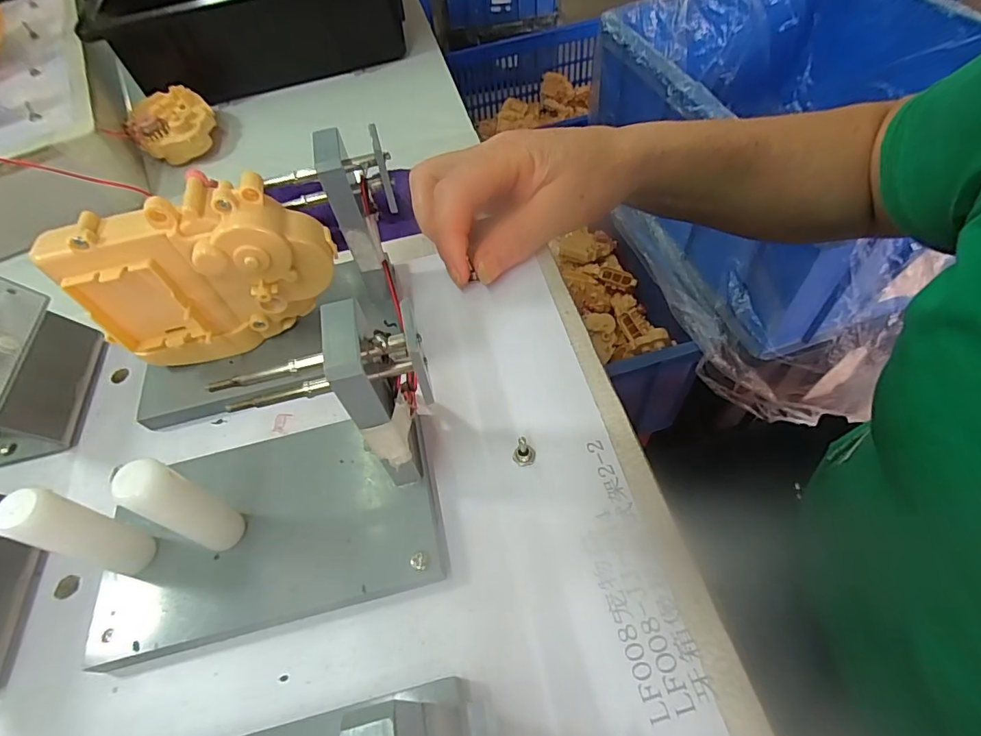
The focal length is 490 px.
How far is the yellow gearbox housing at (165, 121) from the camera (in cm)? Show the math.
Endpoints: (147, 97), (202, 156)
True size ≈ 7.9 cm
Apparent size = √((202 − 147)² + (156 − 97)²) = 81 px
Distance from the camera = focal length × true size ÷ apparent size = 490 × 7.9 ÷ 81 = 47.8 cm
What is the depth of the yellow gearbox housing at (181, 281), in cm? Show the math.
Endpoints: (85, 312), (320, 222)
True size ≈ 10.4 cm
Apparent size = √((320 − 85)² + (312 − 222)²) = 252 px
Distance from the camera = focal length × true size ÷ apparent size = 490 × 10.4 ÷ 252 = 20.2 cm
